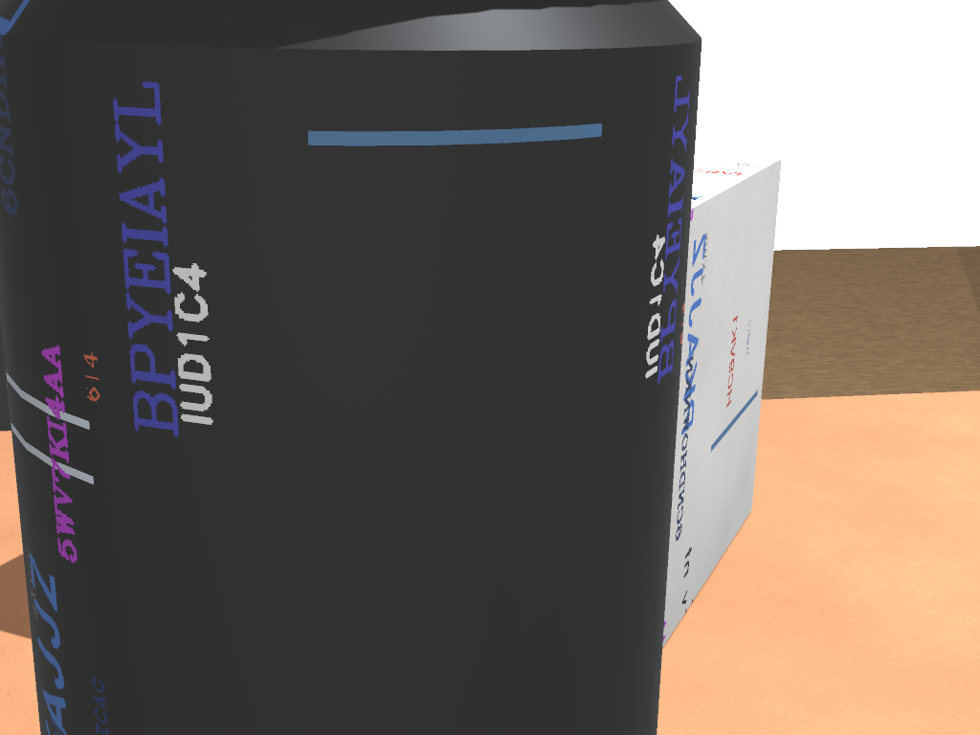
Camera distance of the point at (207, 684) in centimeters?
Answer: 13.8 cm
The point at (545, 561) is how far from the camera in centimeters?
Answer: 14.1 cm
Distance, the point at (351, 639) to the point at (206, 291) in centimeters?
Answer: 4.0 cm
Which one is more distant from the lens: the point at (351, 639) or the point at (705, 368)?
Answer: the point at (705, 368)
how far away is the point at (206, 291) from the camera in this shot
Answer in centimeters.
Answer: 12.5 cm
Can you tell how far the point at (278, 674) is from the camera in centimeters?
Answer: 13.6 cm
